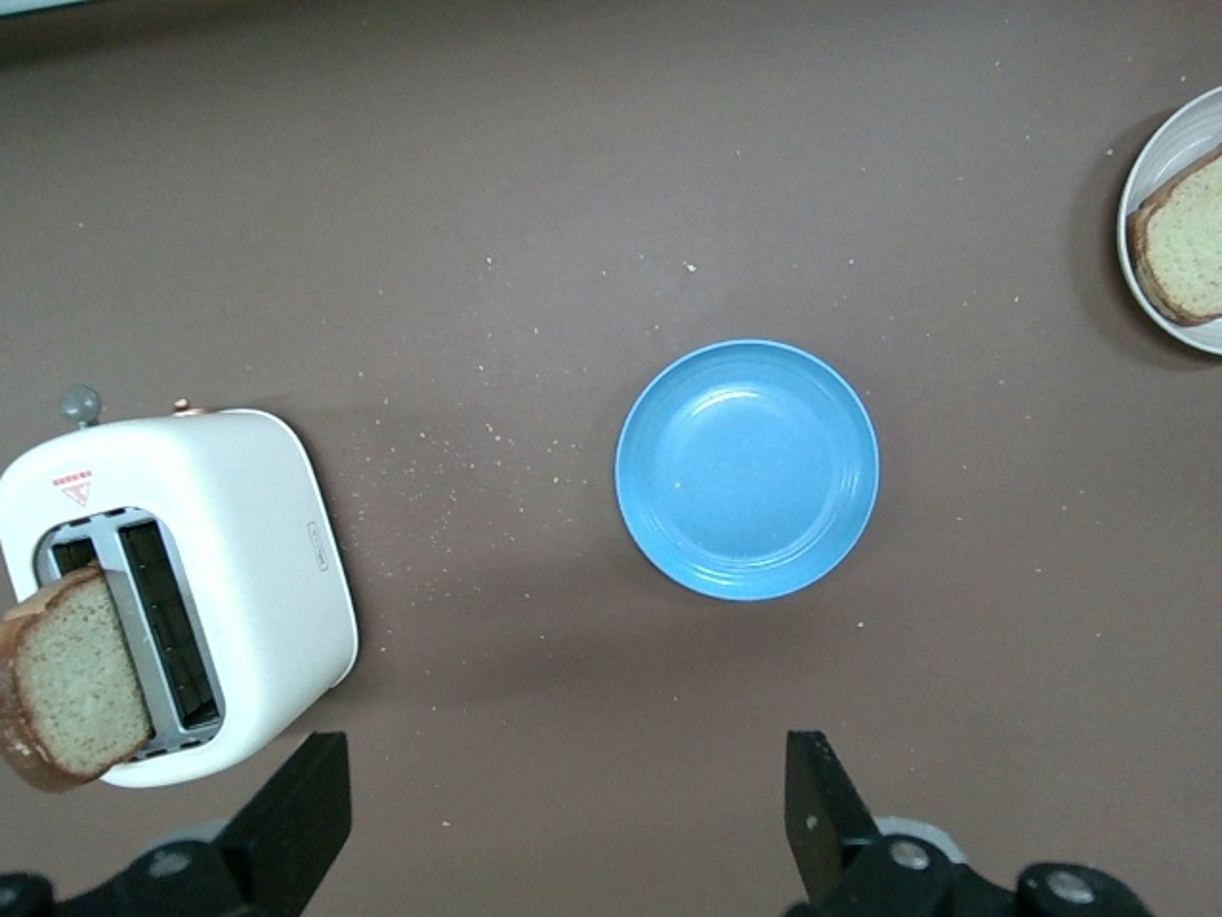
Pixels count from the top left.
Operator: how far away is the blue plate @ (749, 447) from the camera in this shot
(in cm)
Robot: 57.2 centimeters
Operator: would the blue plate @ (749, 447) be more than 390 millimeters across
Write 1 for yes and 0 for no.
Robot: 0
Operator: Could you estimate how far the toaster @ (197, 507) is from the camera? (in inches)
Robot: 17.0 inches
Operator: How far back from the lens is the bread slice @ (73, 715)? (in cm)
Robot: 39.4 centimeters
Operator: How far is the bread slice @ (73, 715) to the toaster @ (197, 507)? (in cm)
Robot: 12.5 centimeters
